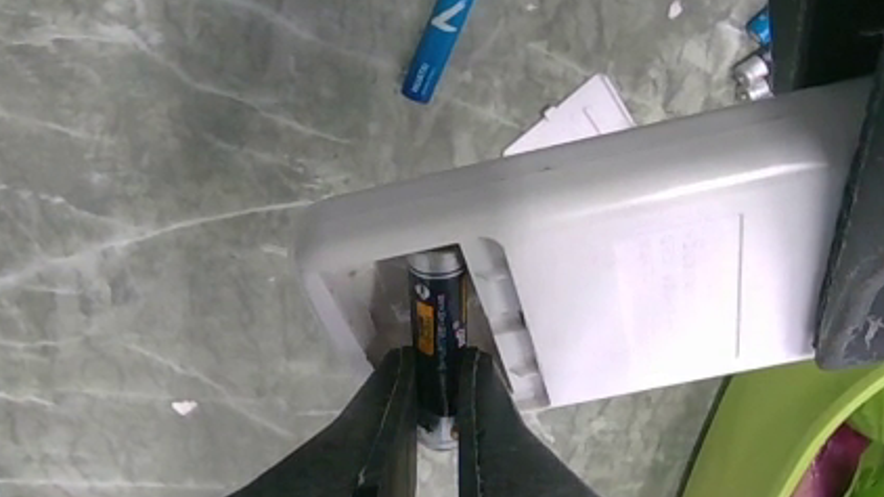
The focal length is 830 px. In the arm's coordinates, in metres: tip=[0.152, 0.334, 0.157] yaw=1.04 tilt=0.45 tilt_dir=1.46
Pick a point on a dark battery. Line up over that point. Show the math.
Dark battery: at (438, 279)
Spot straight below the gripper: (263, 45)
Gap right in the picture ≈ -0.001 m
Gap up in the picture ≈ 0.026 m (measured parallel to the ground, though from here the point appears below the landing spot)
Picture right, in the arm's axes = (cos(yaw), sin(yaw)) = (cos(1.04), sin(1.04)) = (0.506, 0.862)
Picture up, in the arm's axes = (-sin(yaw), cos(yaw)) = (-0.862, 0.506)
Move = gap right * picture right + gap up * picture up = -0.001 * (0.506, 0.862) + 0.026 * (-0.862, 0.506) = (-0.023, 0.012) m
New position = tip + move = (0.152, 0.334) + (-0.023, 0.012) = (0.129, 0.346) m
Length of the move = sqrt((-0.023)^2 + 0.012^2) = 0.026 m
Lined up to begin with (within 0.02 m)? 0.026 >= 0.02, so no
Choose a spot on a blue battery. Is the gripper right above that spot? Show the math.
Blue battery: at (453, 7)
Spot straight below the gripper: (263, 45)
Gap right in the picture ≈ 0.058 m
Gap up in the picture ≈ 0.005 m
Picture right, in the arm's axes = (cos(yaw), sin(yaw)) = (cos(1.04), sin(1.04)) = (0.506, 0.862)
Picture up, in the arm's axes = (-sin(yaw), cos(yaw)) = (-0.862, 0.506)
Move = gap right * picture right + gap up * picture up = 0.058 * (0.506, 0.862) + 0.005 * (-0.862, 0.506) = (0.025, 0.053) m
New position = tip + move = (0.152, 0.334) + (0.025, 0.053) = (0.177, 0.387) m
Length of the move = sqrt(0.025^2 + 0.053^2) = 0.059 m
Lined up (within 0.02 m)? 0.059 >= 0.02, so no
